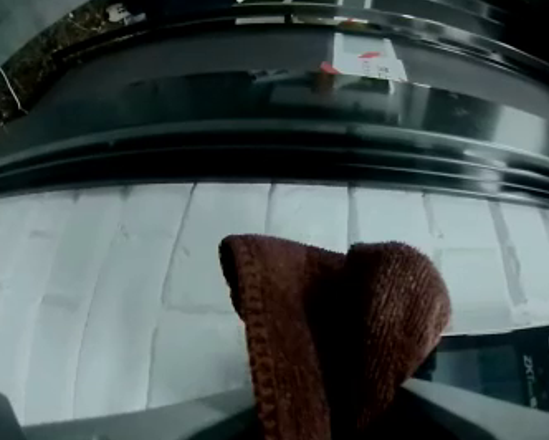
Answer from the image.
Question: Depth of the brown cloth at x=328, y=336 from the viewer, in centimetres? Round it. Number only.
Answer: 8

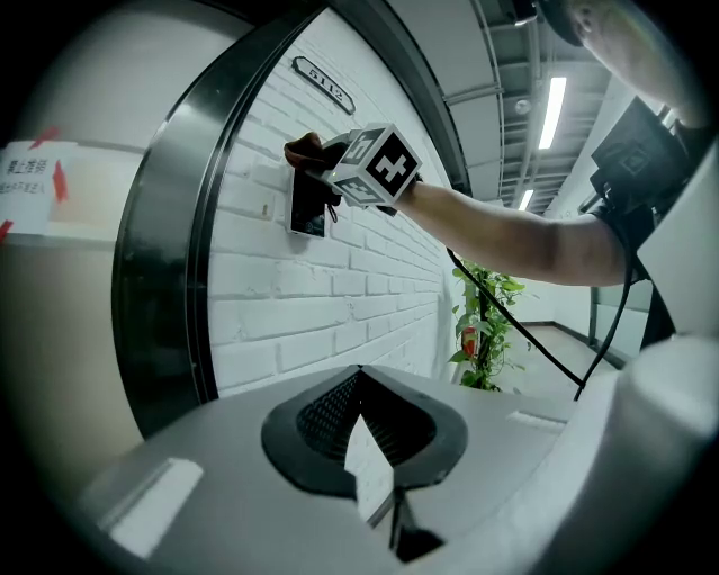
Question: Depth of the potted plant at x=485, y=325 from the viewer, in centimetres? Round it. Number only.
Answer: 98

